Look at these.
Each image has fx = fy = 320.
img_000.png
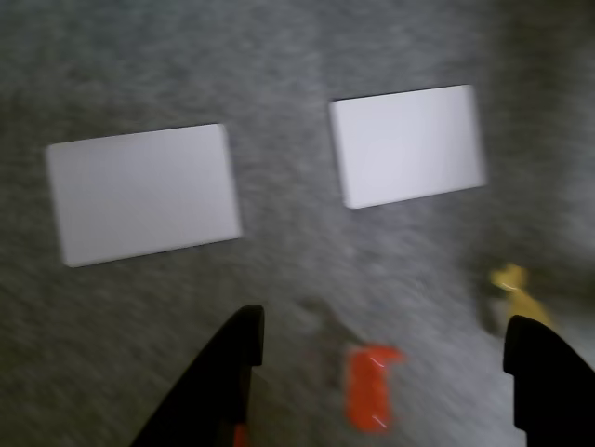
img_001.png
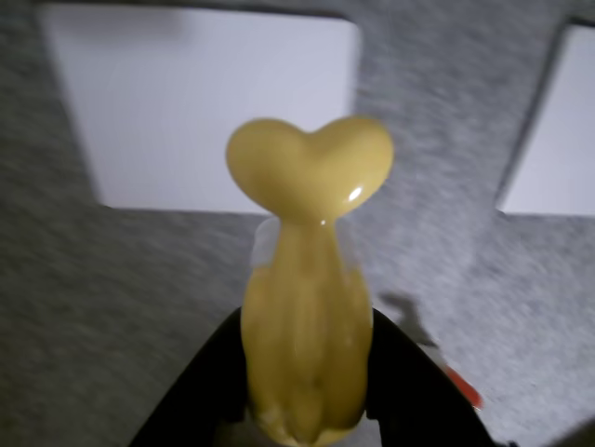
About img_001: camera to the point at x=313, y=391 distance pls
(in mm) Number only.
89

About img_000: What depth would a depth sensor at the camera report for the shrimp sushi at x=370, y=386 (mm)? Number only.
236

